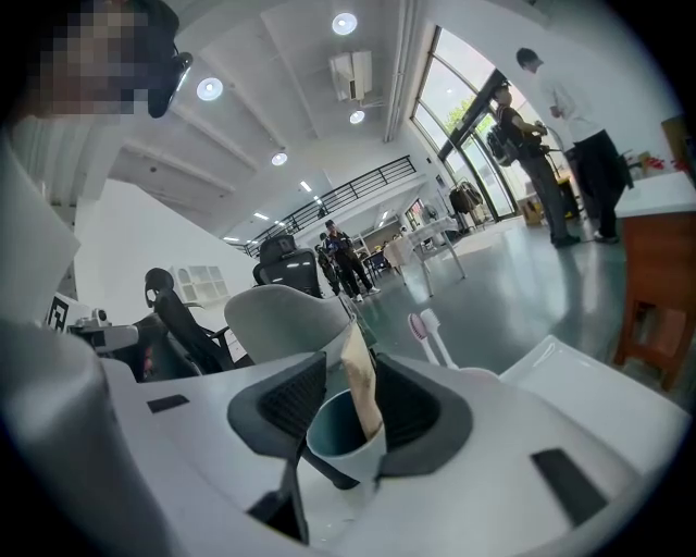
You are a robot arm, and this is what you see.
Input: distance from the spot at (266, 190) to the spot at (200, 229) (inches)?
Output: 166.6
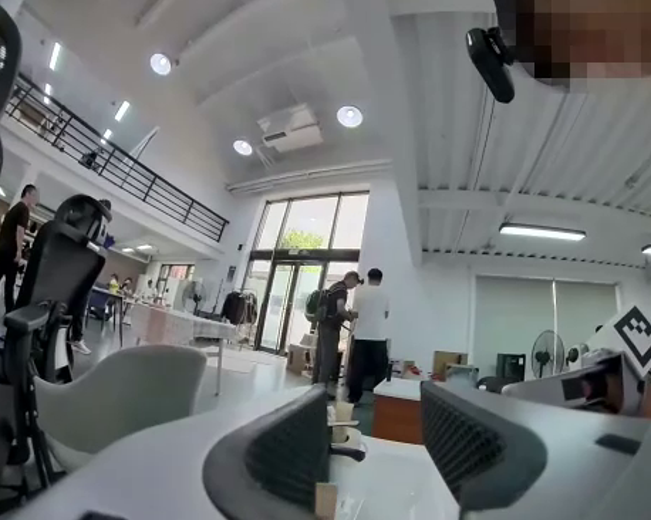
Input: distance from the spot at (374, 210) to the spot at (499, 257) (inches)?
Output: 112.4
